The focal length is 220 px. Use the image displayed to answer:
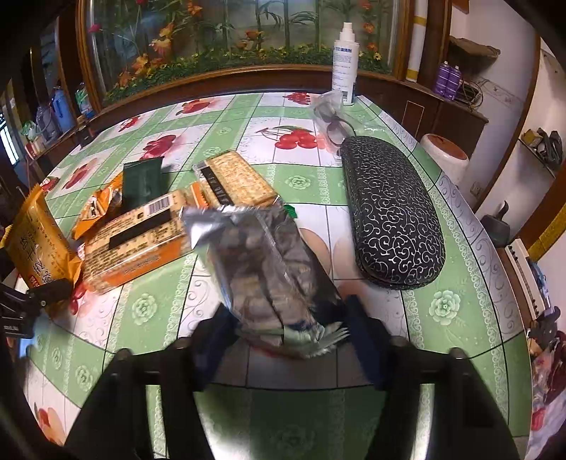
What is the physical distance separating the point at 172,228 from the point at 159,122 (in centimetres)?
35.4

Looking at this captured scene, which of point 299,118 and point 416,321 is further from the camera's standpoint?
point 299,118

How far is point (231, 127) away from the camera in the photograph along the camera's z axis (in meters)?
0.277

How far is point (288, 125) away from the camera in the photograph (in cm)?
27.4

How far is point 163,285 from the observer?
13.2 centimetres

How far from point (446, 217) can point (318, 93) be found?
414mm

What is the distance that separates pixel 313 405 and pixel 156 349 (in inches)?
3.86

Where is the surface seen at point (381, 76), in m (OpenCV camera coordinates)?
(0.478, -0.857, 0.798)

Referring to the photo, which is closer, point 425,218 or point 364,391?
point 364,391

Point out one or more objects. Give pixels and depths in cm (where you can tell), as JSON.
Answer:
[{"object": "silver foil snack packet", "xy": [262, 269], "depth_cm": 9.6}, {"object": "black patterned glasses case", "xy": [393, 216]}, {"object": "white spray bottle", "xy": [345, 60], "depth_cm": 27.0}, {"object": "dark green packet", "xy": [142, 184], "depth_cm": 17.6}]

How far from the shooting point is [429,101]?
773mm

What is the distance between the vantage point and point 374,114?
28.4 cm

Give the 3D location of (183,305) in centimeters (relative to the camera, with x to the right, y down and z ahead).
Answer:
(-6.8, 4.0, 12.5)

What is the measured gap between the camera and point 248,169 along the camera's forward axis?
176 mm

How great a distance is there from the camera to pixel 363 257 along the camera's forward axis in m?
0.114

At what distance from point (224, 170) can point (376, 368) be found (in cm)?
17.9

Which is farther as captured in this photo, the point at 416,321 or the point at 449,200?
the point at 449,200

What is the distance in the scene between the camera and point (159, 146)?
261 millimetres
